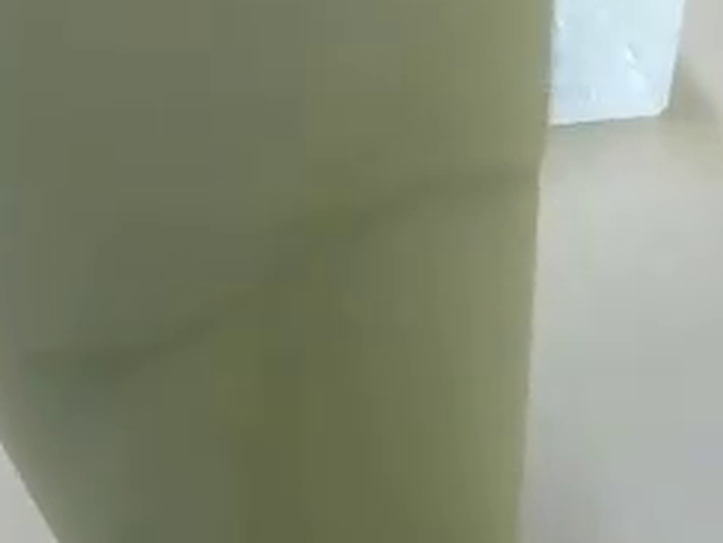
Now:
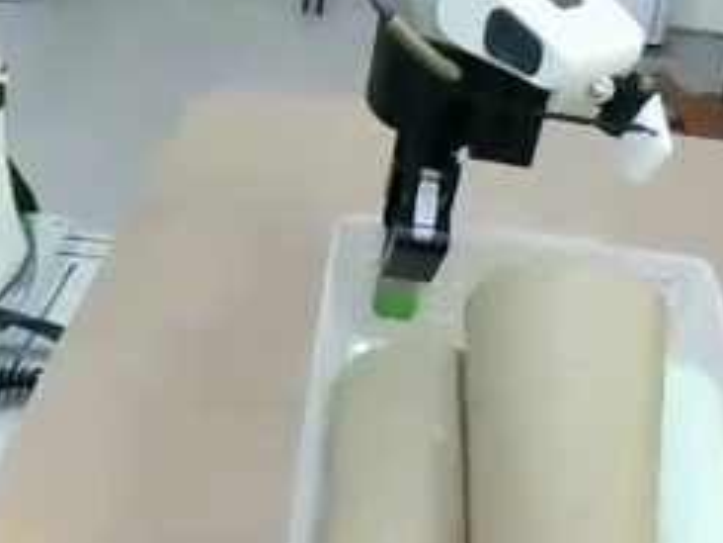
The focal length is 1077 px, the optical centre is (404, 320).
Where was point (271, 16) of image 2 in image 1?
out of view
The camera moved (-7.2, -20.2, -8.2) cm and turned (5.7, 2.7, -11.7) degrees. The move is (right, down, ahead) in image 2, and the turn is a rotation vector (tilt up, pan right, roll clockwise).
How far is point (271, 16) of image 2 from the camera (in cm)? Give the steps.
Match in image 1: out of view, so can't triangulate
Estimated depth ≈ 364.7 cm
